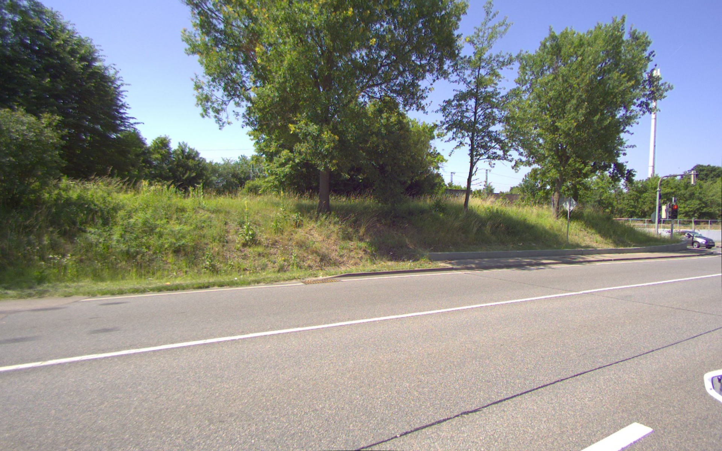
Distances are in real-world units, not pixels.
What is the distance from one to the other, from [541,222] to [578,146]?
486 centimetres

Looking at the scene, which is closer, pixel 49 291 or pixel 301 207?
pixel 49 291

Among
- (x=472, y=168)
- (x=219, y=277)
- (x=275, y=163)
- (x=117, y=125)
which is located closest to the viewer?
(x=219, y=277)

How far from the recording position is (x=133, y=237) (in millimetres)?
11432

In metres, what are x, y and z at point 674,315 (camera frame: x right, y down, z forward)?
(5.46, 1.48, 6.51)

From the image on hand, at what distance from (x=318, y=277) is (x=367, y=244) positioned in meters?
5.10

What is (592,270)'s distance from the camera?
43.1ft

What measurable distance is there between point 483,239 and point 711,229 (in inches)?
2129

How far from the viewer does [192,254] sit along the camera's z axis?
11.8 m

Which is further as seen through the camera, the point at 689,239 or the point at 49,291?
the point at 689,239

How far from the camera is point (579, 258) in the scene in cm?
1684

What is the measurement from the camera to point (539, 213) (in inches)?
990

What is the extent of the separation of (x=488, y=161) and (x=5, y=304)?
1999cm

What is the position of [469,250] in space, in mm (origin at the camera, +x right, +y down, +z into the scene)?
(4330, 859, 15205)

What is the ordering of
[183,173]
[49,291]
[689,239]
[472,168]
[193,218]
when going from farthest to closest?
[183,173] → [689,239] → [472,168] → [193,218] → [49,291]

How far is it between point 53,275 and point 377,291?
25.1 ft

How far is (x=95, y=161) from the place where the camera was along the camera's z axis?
19358 mm

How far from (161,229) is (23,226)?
343 cm

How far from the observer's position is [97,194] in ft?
40.4

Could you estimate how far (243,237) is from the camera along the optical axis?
13.0 metres

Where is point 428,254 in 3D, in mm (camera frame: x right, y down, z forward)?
(2407, 950, 13881)

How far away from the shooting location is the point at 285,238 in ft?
45.8

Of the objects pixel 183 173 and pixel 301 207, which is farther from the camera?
pixel 183 173
